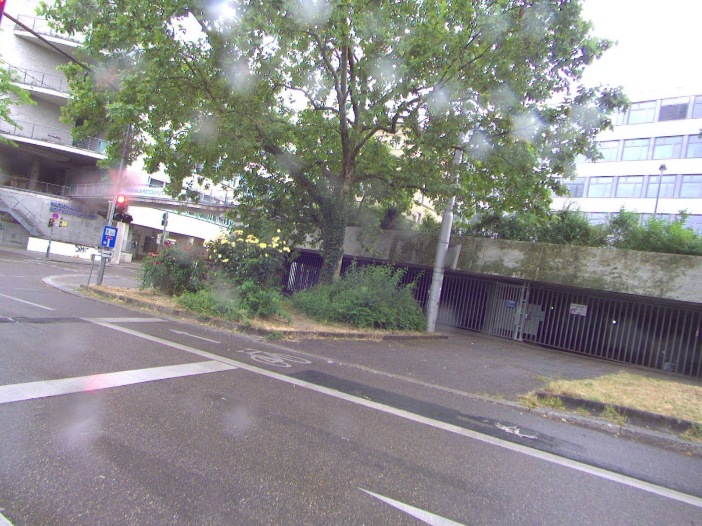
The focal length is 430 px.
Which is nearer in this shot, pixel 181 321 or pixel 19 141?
pixel 181 321

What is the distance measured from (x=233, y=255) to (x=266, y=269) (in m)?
1.01

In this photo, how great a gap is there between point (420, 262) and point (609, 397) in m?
13.9

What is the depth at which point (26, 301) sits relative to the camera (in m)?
9.87

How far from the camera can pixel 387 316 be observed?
1321cm

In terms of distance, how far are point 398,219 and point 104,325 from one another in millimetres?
16786

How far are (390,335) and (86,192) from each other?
109 ft

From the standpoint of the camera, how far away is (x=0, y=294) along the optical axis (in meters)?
10.3

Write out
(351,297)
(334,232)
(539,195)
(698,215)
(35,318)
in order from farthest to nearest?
(698,215), (334,232), (351,297), (539,195), (35,318)

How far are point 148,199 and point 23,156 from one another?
21.9 metres

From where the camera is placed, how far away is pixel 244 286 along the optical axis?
10.4 meters

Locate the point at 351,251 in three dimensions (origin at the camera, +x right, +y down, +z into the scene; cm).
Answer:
(1, -58, 2353)

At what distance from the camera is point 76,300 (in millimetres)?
11481

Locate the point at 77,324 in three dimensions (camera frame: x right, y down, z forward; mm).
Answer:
(-5155, 1112, 7891)

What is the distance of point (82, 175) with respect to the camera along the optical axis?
42401mm

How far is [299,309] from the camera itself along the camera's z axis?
1393 cm

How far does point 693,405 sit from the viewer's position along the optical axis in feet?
24.1

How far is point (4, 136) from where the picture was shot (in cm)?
3487

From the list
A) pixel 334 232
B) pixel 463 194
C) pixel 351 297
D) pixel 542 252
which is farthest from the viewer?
pixel 542 252

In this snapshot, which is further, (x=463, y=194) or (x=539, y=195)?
(x=463, y=194)

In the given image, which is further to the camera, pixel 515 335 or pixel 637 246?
pixel 515 335

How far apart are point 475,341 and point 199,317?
10211mm

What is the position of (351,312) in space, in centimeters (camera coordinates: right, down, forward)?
(2, 139, 1251)
